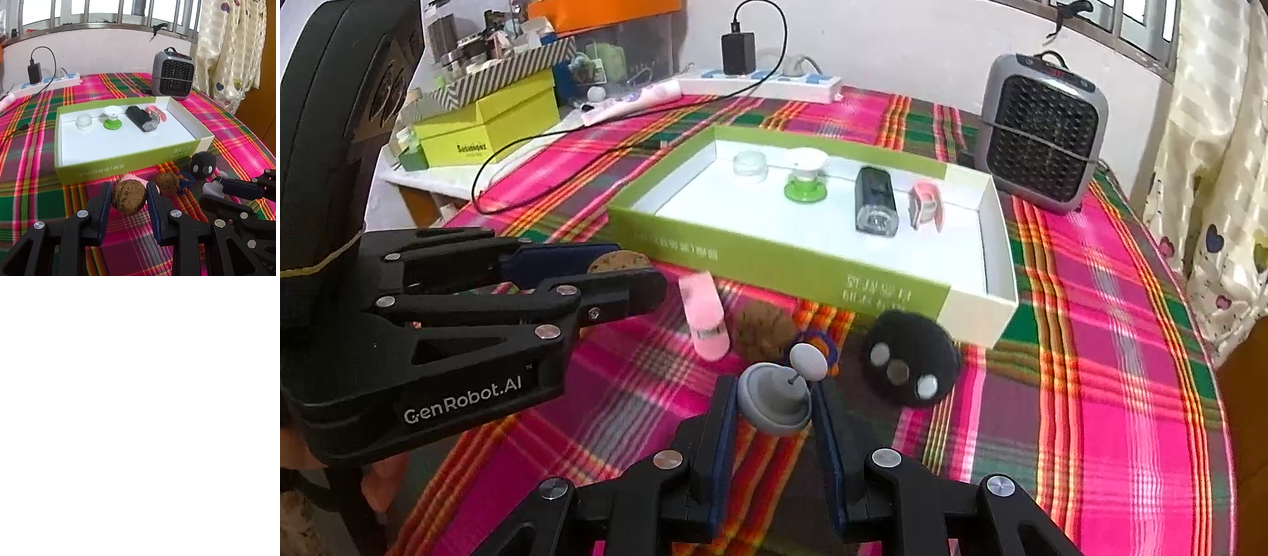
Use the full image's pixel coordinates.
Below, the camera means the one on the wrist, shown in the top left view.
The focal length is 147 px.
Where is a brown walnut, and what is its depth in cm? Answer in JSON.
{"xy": [128, 197], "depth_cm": 10.3}
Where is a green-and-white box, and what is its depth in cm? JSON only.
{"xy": [128, 168], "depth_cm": 18.6}
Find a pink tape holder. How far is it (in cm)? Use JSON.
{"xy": [157, 112], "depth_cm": 28.9}
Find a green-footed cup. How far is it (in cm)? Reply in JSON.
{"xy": [113, 119], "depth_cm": 24.6}
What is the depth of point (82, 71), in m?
0.531
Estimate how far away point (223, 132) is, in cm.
29.3
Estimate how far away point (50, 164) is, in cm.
19.0
